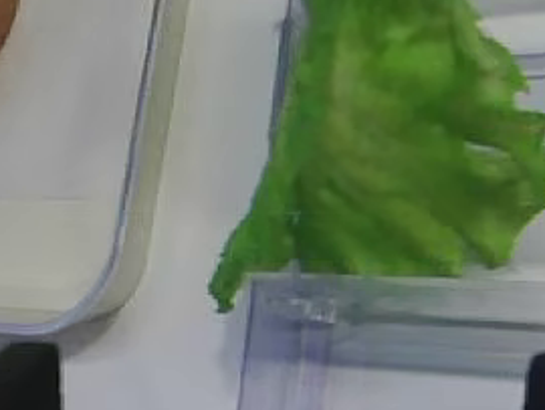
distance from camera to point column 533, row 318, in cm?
Close to 26.6cm.
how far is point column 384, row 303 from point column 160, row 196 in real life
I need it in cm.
It's about 9.2cm.
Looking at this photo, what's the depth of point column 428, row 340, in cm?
I'd estimate 27.8cm.
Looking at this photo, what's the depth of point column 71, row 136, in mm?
About 355mm from the camera.
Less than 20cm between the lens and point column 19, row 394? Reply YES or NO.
YES
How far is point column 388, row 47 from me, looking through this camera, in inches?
8.8in.
